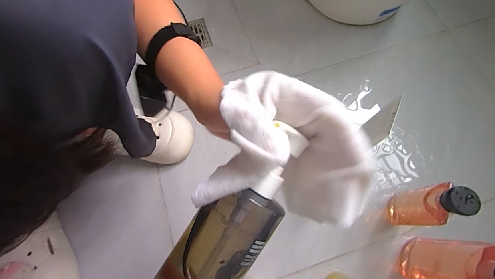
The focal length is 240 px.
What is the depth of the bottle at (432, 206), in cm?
39.9
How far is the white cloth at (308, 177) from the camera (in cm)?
18.3
